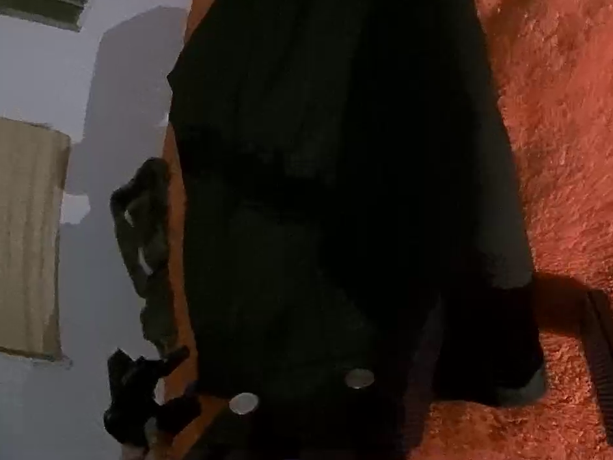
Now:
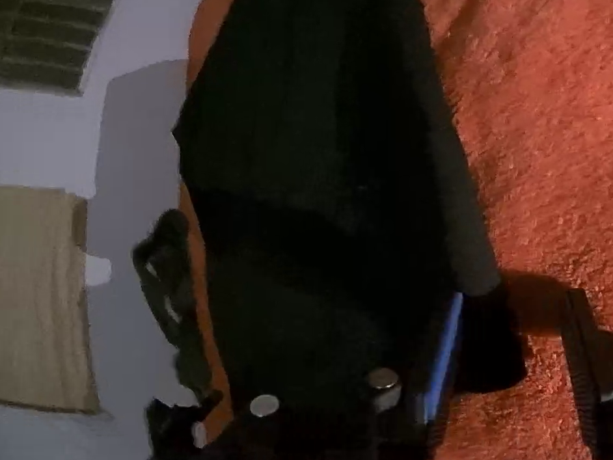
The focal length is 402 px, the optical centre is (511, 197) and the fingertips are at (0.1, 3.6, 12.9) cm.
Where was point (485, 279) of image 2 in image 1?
[516, 275]
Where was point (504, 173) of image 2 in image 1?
[552, 168]
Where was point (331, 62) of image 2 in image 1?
[358, 23]
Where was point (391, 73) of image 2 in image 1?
[430, 44]
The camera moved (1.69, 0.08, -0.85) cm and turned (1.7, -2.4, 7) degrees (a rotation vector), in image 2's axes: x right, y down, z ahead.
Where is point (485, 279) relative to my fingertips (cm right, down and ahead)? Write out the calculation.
In image 1: (516, 275)
Lens distortion: small
Corrected for the turn = (516, 275) rotated by (-1.7, 2.4, -7) degrees = (543, 285)
Shift in x = 543 − 485 = 58 px
Pixels from centre = 543 − 511 = 32 px
Depth = (focal length × move right − pixels from centre × move ahead) ÷ shift = (402 × 1.69 − 32 × (-0.85)) ÷ 58 = (679.38 − (-27.2)) ÷ 58 = 706.58 ÷ 58 = 12.2 cm
Right of the camera = (x − centre x) × depth ÷ focal length = (485 − 511) × 12.2 ÷ 402 = -0.8 cm
Down from the camera = (y − centre y) × depth ÷ focal length = (279 − 197) × 12.2 ÷ 402 = 2.5 cm
Offset = (right, down, depth) − fingertips = (-0.8, 2.5, 12.2) − (0.1, 3.6, 12.9) = (-0.9, -1.1, -0.7) cm
Between the fingers? maybe
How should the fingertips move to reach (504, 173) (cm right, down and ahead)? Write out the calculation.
In image 1: (552, 168)
Lens distortion: small
Corrected for the turn = (552, 168) rotated by (-1.7, 2.4, -7) degrees = (566, 174)
Shift in x = 566 − 504 = 62 px
Pixels from centre = 566 − 511 = 55 px
Depth = (focal length × move right − pixels from centre × move ahead) ÷ shift = (402 × 1.69 − 55 × (-0.85)) ÷ 62 = (679.38 − (-46.75)) ÷ 62 = 726.13 ÷ 62 = 11.7 cm
Right of the camera = (x − centre x) × depth ÷ focal length = (504 − 511) × 11.7 ÷ 402 = -0.2 cm
Down from the camera = (y − centre y) × depth ÷ focal length = (173 − 197) × 11.7 ÷ 402 = -0.7 cm
Offset = (right, down, depth) − fingertips = (-0.2, -0.7, 11.7) − (0.1, 3.6, 12.9) = (-0.3, -4.3, -1.2) cm
Between the fingers? no
